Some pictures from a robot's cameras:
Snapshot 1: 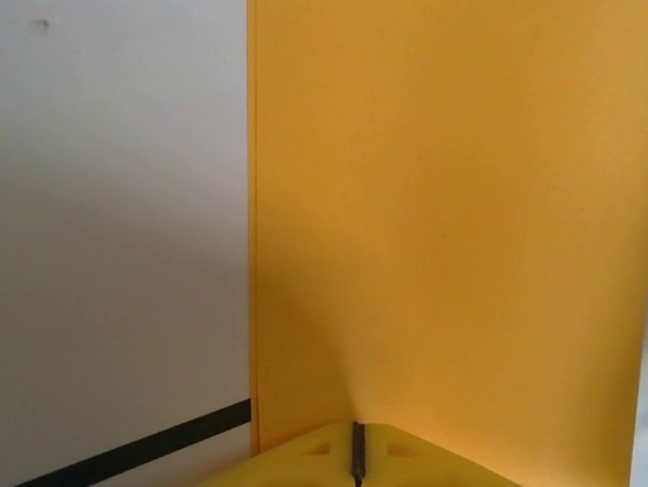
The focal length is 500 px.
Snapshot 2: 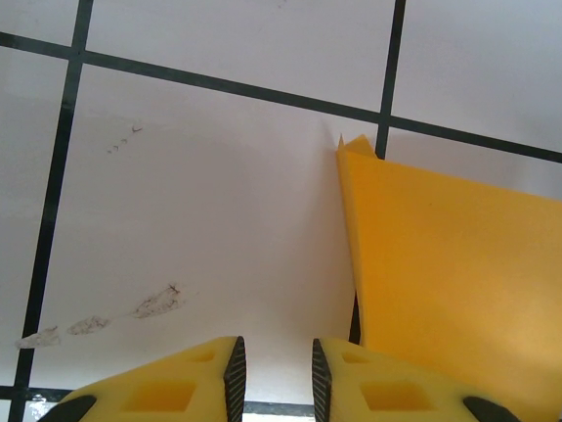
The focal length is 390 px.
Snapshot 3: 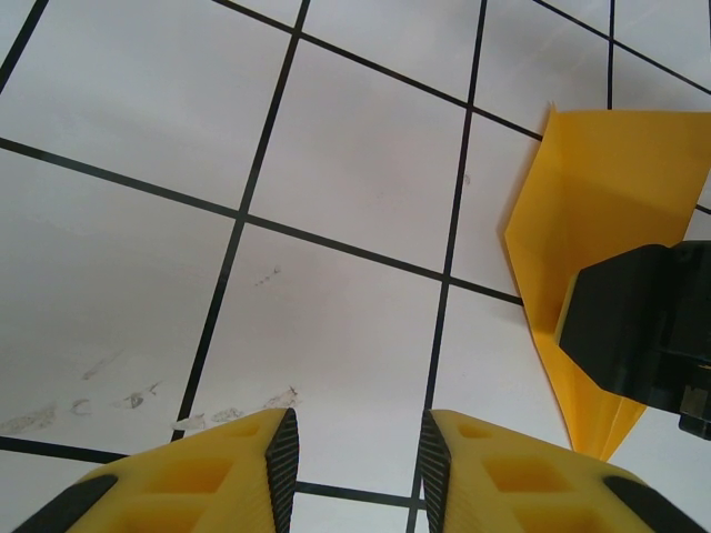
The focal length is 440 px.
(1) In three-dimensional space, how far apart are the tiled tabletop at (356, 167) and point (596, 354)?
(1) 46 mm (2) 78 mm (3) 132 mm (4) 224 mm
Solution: 3
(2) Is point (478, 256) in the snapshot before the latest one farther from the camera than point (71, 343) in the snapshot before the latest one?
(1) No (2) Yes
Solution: 2
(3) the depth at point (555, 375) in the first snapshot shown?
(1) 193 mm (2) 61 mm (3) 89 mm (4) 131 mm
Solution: 4
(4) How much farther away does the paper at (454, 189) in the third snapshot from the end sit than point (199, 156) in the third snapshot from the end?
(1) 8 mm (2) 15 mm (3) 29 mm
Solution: 3
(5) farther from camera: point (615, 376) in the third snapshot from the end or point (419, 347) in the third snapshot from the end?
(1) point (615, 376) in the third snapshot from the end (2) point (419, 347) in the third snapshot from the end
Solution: 1
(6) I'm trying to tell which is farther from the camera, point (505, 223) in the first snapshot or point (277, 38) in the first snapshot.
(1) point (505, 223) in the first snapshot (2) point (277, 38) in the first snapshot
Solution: 1
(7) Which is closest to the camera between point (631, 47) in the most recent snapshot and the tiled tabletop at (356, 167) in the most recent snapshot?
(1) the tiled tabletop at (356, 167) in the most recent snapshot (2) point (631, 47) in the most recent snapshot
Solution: 1
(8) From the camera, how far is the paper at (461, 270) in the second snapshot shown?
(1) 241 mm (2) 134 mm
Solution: 2
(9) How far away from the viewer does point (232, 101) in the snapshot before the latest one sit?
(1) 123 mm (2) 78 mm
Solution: 1
